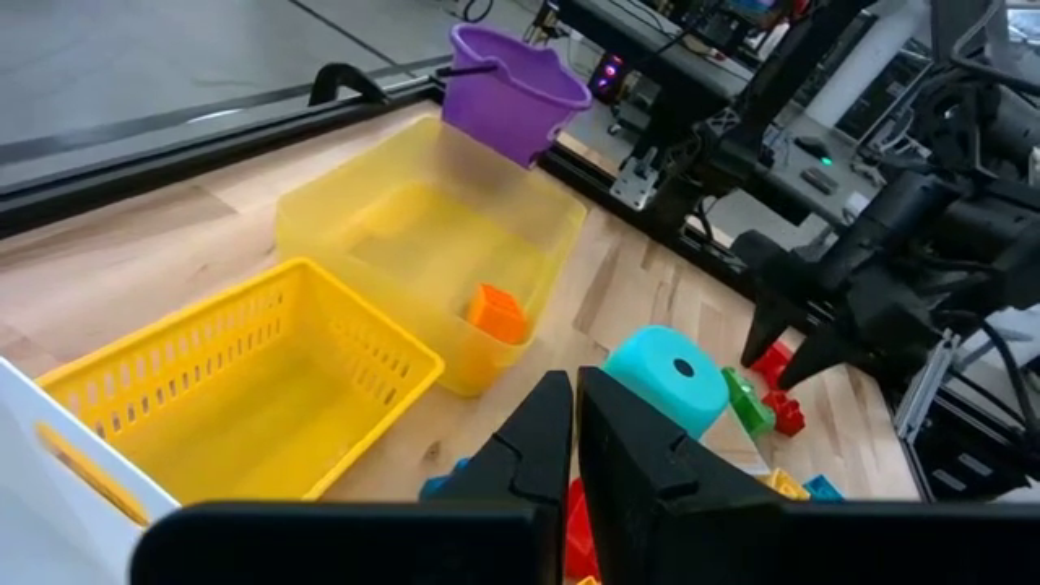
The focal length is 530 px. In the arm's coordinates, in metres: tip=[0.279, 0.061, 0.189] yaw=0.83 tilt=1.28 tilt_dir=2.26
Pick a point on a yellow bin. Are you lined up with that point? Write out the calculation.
Yellow bin: at (428, 221)
Spot straight below the gripper: below the image
Error right in the image ≈ -0.020 m
Error up in the image ≈ 0.371 m
Image right, in the arm's axes = (cos(yaw), sin(yaw)) = (cos(0.83), sin(0.83)) = (0.675, 0.738)
Image up, in the arm's axes = (-sin(yaw), cos(yaw)) = (-0.738, 0.675)
Move = error right × image right + error up × image up = -0.020 × (0.675, 0.738) + 0.371 × (-0.738, 0.675) = (-0.287, 0.236) m
Goal = tip + move = (0.279, 0.061) + (-0.287, 0.236) = (-0.008, 0.297) m
Distance to move = √((-0.287)² + 0.236²) = 0.372 m
Lined up (within 0.02 m)? 0.372 ≥ 0.02, so no
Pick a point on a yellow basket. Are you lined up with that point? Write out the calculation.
Yellow basket: at (247, 395)
Spot straight below the gripper: below the image
Error right in the image ≈ -0.092 m
Error up in the image ≈ 0.127 m
Image right, in the arm's axes = (cos(yaw), sin(yaw)) = (cos(0.83), sin(0.83)) = (0.675, 0.738)
Image up, in the arm's axes = (-sin(yaw), cos(yaw)) = (-0.738, 0.675)
Move = error right × image right + error up × image up = -0.092 × (0.675, 0.738) + 0.127 × (-0.738, 0.675) = (-0.156, 0.018) m
Goal = tip + move = (0.279, 0.061) + (-0.156, 0.018) = (0.123, 0.079) m
Distance to move = √((-0.156)² + 0.018²) = 0.157 m
Lined up (within 0.02 m)? 0.157 ≥ 0.02, so no
